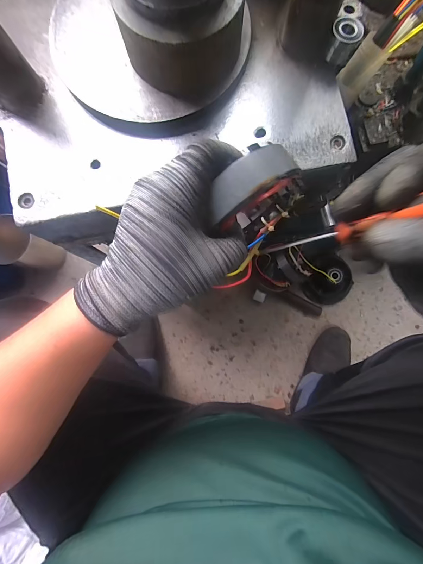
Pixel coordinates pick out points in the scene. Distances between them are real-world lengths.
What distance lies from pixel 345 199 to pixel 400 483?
0.37m

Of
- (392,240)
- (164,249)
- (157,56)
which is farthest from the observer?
(157,56)

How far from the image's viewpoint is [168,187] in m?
0.18

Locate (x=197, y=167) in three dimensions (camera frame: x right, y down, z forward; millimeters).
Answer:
(-9, -76, 182)

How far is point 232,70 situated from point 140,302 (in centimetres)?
33.1

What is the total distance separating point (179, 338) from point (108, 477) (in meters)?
0.46

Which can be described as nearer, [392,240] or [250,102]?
[392,240]

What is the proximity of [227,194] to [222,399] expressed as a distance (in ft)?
2.25

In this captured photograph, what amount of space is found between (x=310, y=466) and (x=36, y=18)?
689 millimetres

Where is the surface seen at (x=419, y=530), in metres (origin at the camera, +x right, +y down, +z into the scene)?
(0.242, 0.288, 0.319)

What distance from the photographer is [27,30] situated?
0.40 m

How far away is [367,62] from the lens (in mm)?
398

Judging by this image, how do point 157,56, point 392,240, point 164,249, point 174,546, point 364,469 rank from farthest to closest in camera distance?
point 364,469, point 157,56, point 174,546, point 164,249, point 392,240

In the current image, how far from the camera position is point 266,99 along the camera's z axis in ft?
1.24

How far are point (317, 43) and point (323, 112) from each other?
0.276 feet

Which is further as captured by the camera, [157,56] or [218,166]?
[157,56]

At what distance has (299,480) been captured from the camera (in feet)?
0.88

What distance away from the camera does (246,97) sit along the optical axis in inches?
14.88

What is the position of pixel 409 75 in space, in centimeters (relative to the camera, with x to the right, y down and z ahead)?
(30.8, -32.3, 42.9)

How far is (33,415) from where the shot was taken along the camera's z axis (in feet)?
0.70

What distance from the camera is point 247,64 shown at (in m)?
0.38

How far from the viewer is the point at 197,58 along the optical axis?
0.31 m

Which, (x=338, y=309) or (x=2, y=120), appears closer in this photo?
(x=2, y=120)
